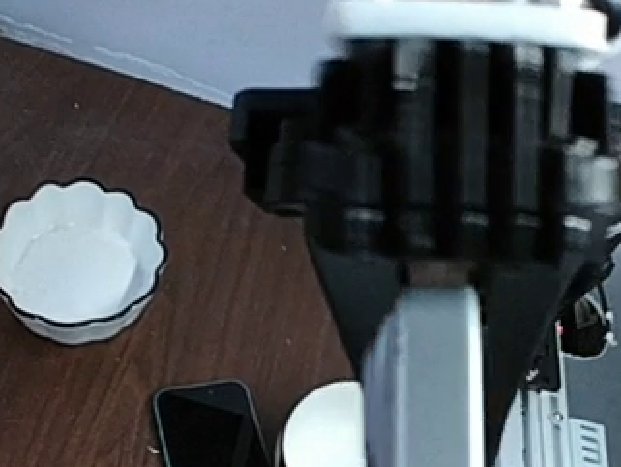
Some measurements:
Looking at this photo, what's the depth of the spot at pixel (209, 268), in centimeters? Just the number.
55.4

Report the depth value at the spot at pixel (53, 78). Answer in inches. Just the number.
26.0

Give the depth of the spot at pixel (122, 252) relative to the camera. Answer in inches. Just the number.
20.7

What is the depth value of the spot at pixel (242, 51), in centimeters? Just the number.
72.5

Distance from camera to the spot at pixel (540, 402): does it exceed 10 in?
Yes.

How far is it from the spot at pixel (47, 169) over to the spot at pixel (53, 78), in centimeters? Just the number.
13.8

